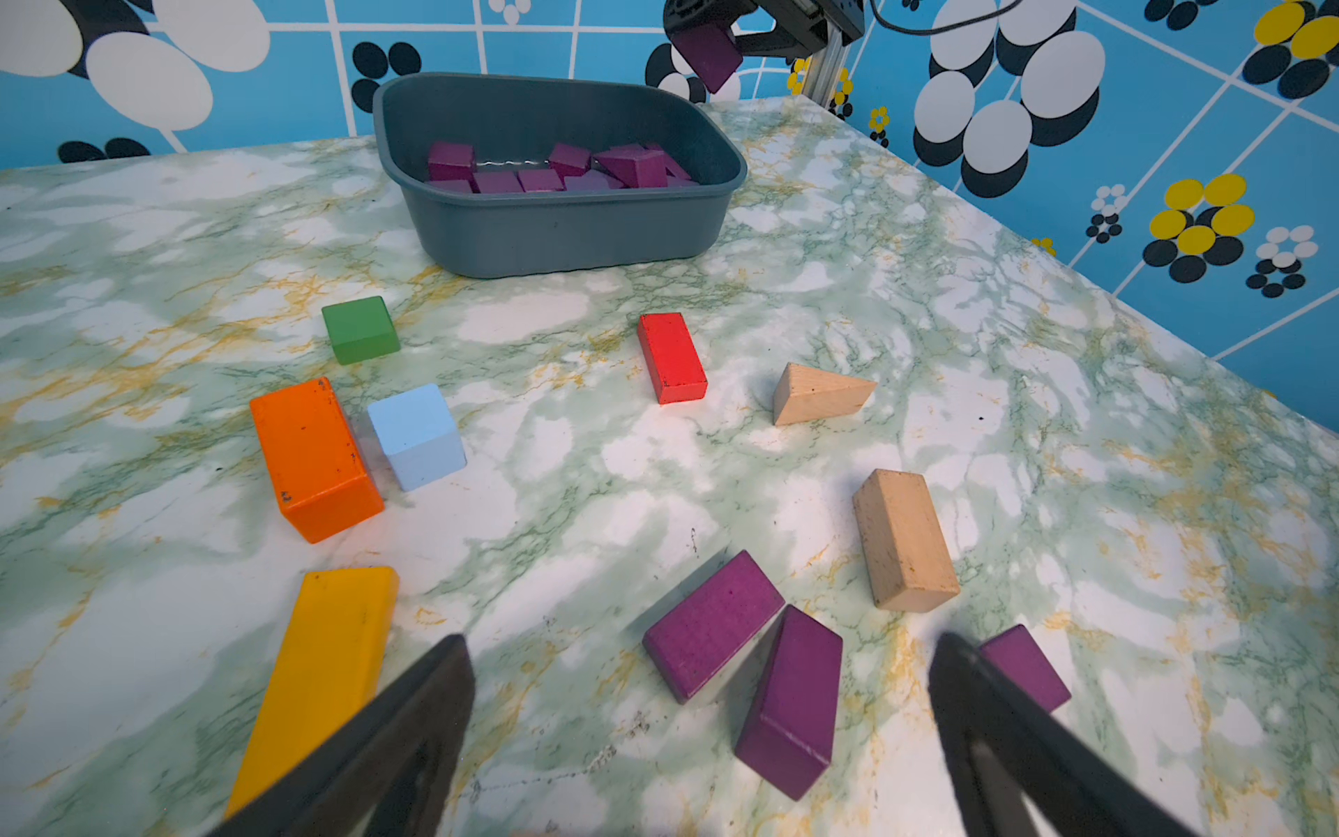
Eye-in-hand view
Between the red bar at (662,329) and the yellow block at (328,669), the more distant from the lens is the red bar.
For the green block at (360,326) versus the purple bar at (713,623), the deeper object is the green block.
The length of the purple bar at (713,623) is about six centimetres.
